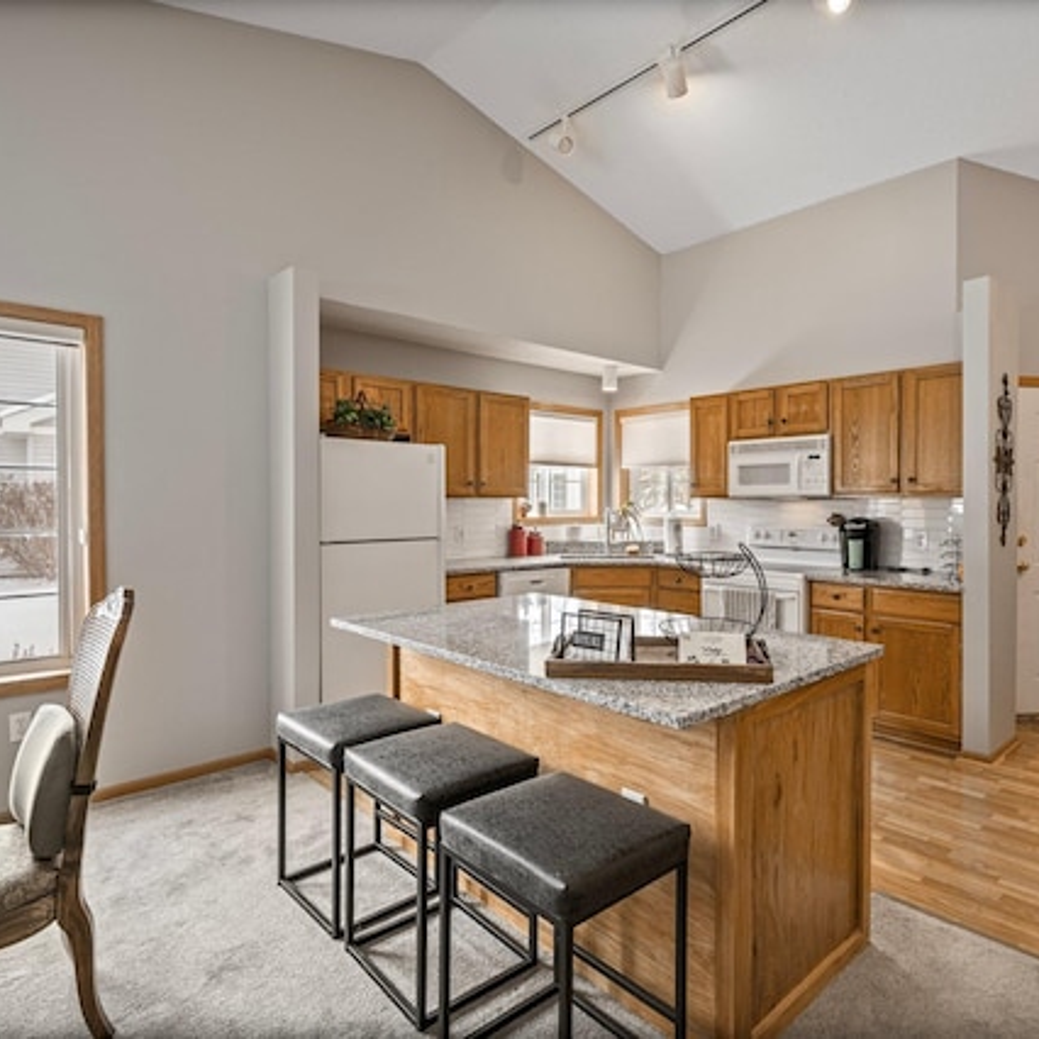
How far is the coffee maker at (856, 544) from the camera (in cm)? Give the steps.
Edge pixels: (858, 516), (858, 572)
Actual size ≈ 36.6 cm
Apparent size = 572 - 516 = 56 px
Focal length ≈ 710 px
Depth = focal length * actual size / apparent size = 710 * 36.6 / 56 = 464.0 cm
